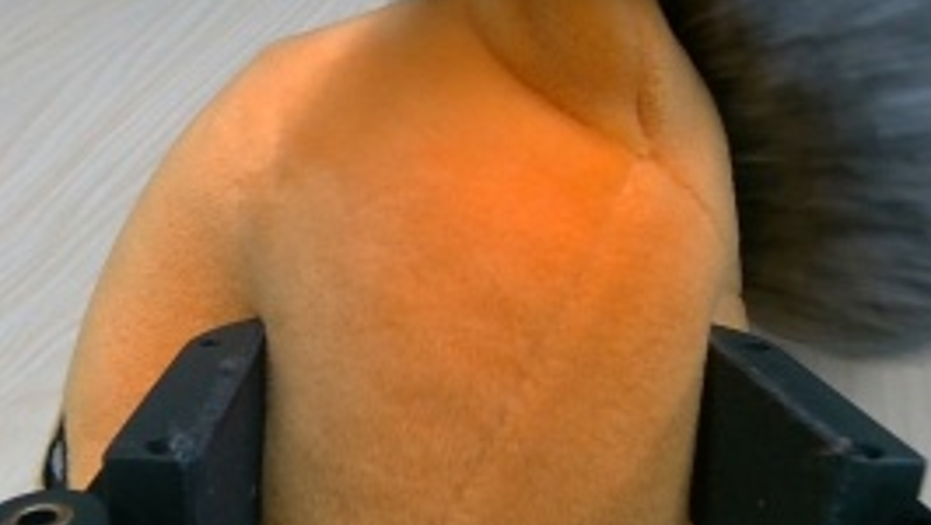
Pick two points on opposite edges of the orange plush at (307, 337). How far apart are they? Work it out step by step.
Actual size ≈ 8.3 cm
Edge pixels: (82, 337), (705, 337)
Size in the image = 705 - 82 = 623 px
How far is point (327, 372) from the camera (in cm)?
8.9
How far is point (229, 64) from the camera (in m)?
0.37
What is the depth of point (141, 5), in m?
0.43
